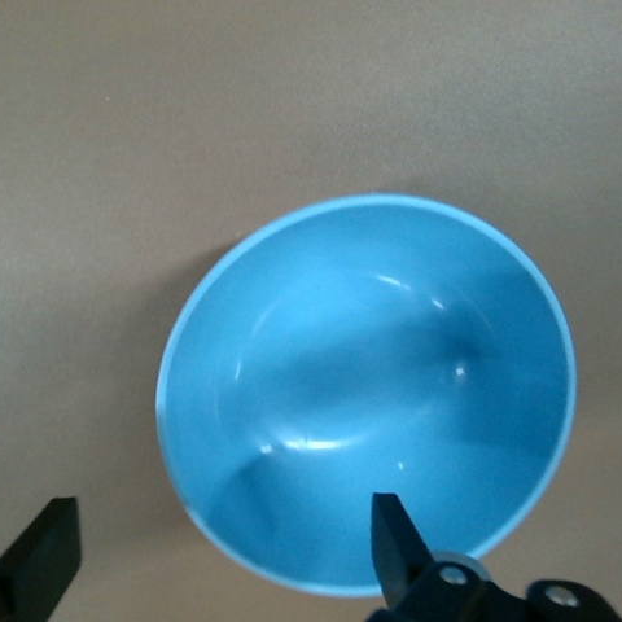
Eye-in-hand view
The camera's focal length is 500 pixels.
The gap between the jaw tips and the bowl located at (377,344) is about 85 mm.
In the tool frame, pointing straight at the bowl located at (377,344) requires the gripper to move up.
